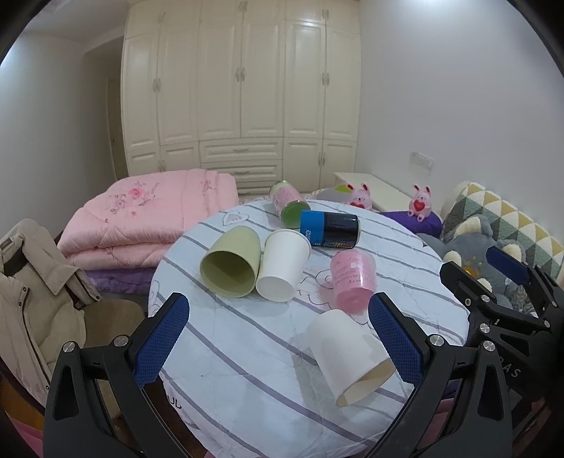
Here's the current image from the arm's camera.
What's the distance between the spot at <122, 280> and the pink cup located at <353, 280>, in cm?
99 centimeters
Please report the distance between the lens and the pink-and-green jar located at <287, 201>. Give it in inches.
17 inches
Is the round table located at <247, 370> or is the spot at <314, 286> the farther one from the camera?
The spot at <314, 286>
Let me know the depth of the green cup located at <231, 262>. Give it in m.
0.34 meters
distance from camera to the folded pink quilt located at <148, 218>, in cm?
80 centimeters
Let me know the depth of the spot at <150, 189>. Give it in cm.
112 centimeters
